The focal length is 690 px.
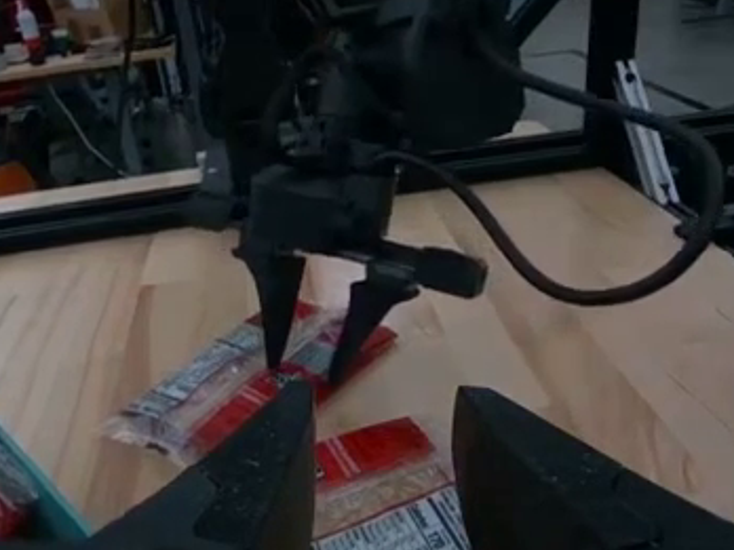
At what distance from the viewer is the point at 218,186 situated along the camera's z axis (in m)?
0.687

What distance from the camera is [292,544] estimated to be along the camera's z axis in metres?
0.079

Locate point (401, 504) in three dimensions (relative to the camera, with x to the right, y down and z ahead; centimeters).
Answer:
(1.7, 11.4, 33.5)

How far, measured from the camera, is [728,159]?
740 millimetres

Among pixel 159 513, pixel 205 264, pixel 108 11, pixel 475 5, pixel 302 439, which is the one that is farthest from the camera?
pixel 108 11

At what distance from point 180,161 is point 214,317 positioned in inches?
100.75

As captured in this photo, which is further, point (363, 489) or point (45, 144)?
point (45, 144)

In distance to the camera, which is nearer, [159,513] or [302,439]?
[159,513]

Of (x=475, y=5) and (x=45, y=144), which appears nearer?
(x=475, y=5)

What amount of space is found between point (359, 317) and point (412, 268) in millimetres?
50

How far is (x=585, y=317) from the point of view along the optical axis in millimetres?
473

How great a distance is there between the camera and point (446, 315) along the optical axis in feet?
1.603

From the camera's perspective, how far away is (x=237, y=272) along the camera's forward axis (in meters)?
0.570

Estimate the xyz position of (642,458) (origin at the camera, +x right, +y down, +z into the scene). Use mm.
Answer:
(140, 94, 353)

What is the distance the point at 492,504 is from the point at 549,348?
37.0 cm

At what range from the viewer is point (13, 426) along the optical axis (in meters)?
0.409

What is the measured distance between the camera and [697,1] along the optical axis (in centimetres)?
498.2

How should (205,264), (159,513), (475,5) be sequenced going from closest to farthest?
(159,513), (475,5), (205,264)

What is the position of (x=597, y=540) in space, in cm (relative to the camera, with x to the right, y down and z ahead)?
(2.1, 2.4, 6.2)

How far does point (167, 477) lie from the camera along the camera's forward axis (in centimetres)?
36.4

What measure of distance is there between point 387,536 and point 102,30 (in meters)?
2.820

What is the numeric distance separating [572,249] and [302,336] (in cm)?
23.9

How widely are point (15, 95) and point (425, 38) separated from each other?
298.8cm
